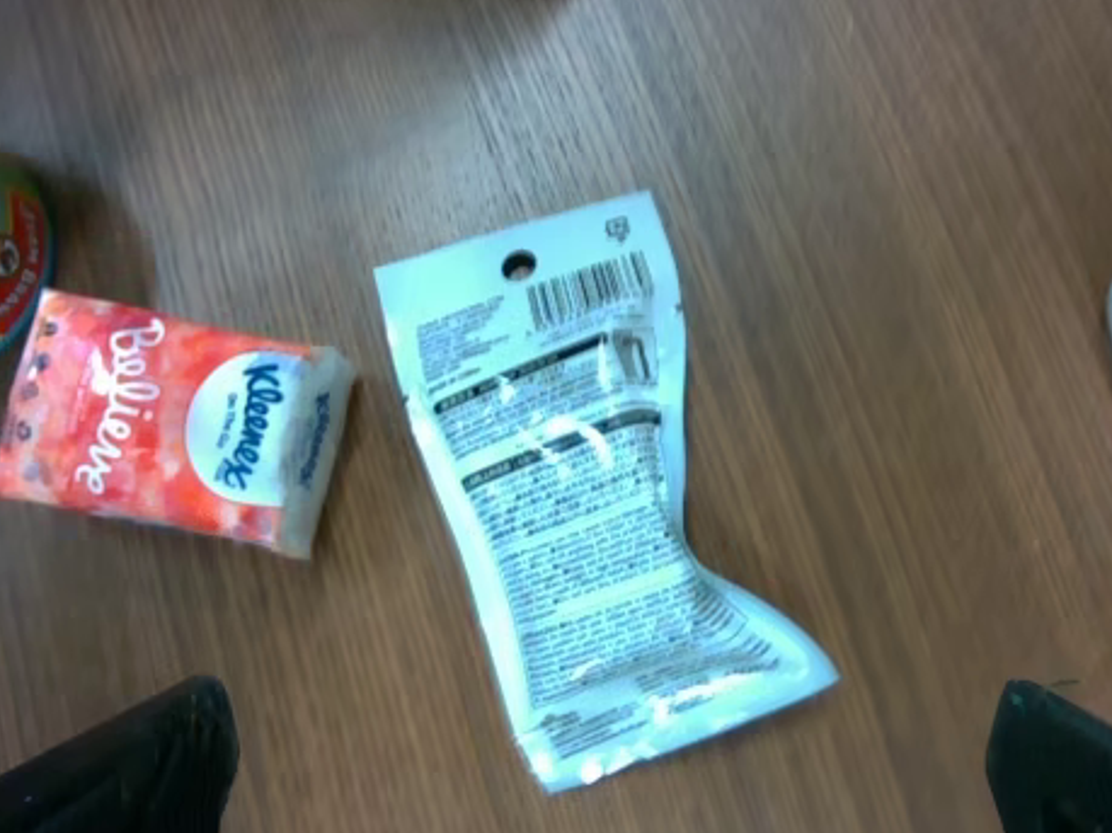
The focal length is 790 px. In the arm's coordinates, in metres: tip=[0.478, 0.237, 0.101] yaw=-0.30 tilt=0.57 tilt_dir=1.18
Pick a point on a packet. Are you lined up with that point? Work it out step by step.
Packet: at (645, 659)
Going straight down, the gripper lands at: (591, 635)
Error right in the picture ≈ 0.013 m
Error up in the picture ≈ -0.006 m
Picture right, in the arm's axes = (cos(yaw), sin(yaw)) = (cos(-0.30), sin(-0.30)) = (0.955, -0.296)
Picture up, in the arm's axes = (-sin(yaw), cos(yaw)) = (0.296, 0.955)
Move = error right × picture right + error up × picture up = 0.013 × (0.955, -0.296) + (-0.006) × (0.296, 0.955) = (0.011, -0.010) m
New position = tip + move = (0.478, 0.237) + (0.011, -0.010) = (0.489, 0.227) m
Distance to move = √(0.011² + (-0.010)²) = 0.015 m
Lined up (within 0.02 m)? 0.015 < 0.02, so yes
